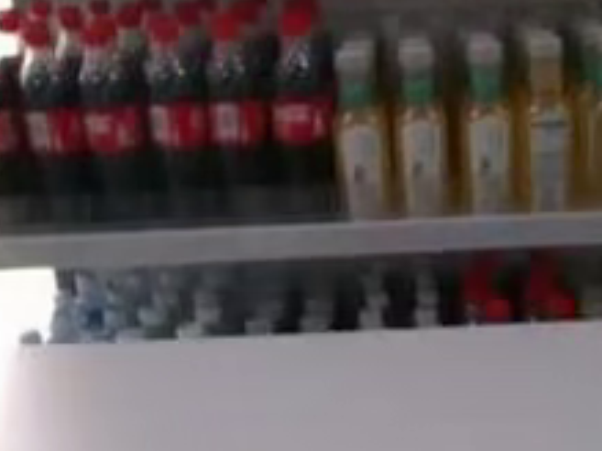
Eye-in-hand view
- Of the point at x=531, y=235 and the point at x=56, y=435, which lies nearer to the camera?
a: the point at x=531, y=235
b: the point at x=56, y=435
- b
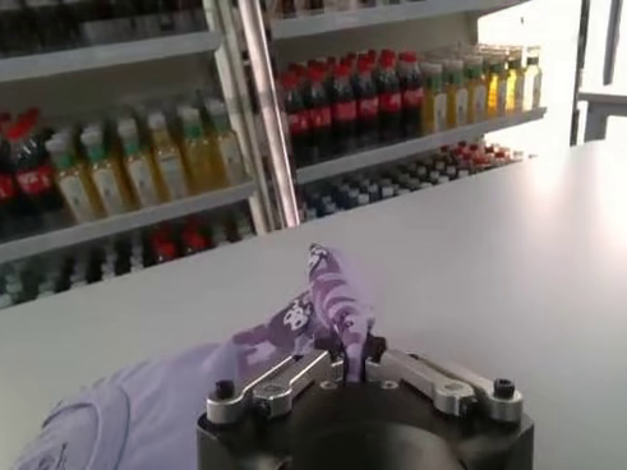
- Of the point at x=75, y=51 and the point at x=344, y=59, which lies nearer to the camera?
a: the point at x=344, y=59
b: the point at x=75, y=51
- b
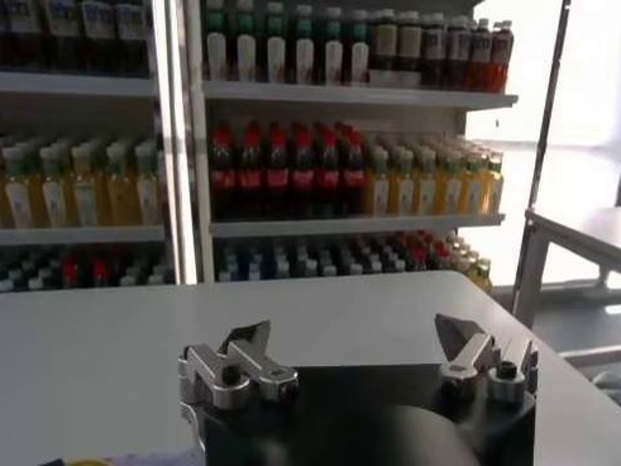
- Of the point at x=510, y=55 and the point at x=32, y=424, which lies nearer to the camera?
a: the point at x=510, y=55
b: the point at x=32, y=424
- b
